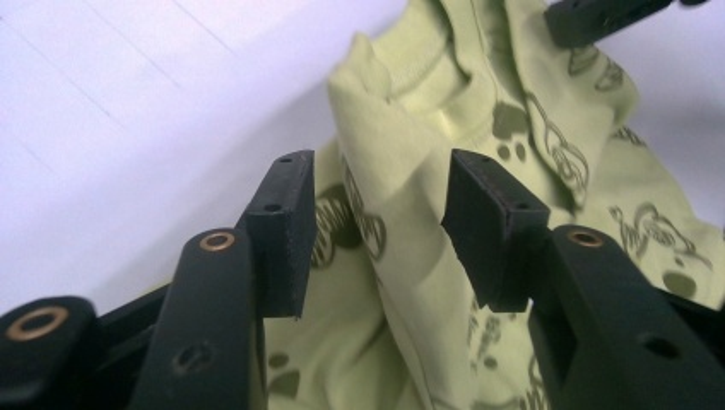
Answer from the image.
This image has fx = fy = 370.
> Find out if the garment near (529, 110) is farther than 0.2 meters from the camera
No
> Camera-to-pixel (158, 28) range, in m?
0.172 meters, roughly.
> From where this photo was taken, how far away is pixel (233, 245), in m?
0.074 meters, roughly.
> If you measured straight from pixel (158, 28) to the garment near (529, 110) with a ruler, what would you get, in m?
Around 0.173 meters, point to point.
